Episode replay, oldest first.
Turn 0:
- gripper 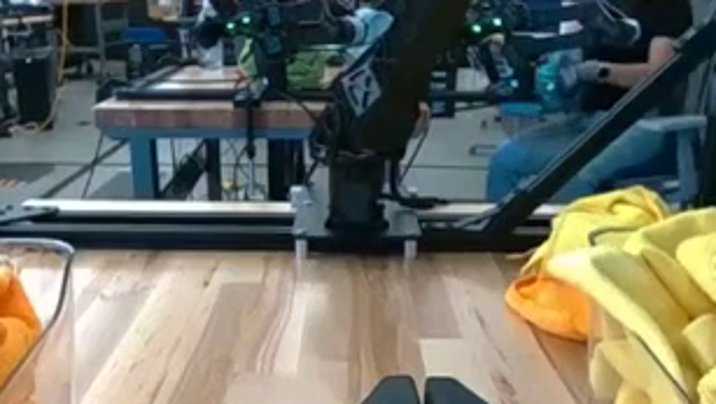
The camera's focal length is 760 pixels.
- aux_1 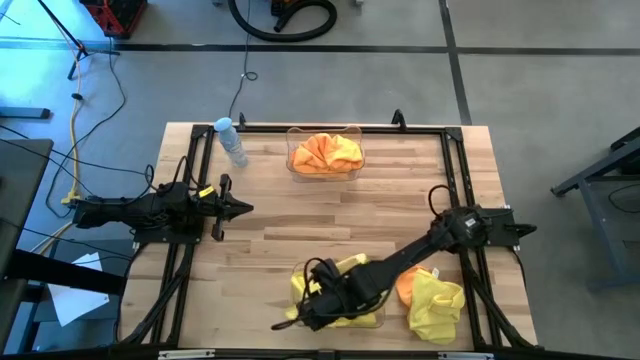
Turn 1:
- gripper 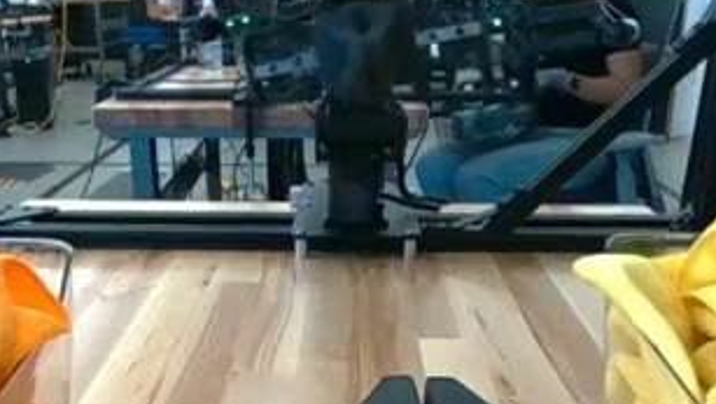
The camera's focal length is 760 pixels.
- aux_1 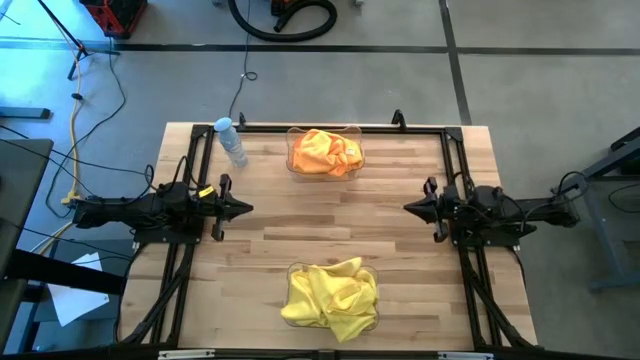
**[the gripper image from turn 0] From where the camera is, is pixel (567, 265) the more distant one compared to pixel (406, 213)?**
no

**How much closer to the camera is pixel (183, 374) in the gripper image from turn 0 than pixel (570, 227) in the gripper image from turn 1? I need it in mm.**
287 mm

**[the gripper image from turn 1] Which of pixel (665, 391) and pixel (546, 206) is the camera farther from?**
pixel (546, 206)

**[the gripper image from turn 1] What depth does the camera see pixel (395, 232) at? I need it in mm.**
about 749 mm

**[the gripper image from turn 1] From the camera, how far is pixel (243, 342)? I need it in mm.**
about 558 mm

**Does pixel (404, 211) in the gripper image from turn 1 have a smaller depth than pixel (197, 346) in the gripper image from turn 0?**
no

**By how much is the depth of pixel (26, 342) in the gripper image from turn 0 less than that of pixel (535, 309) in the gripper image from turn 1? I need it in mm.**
261 mm

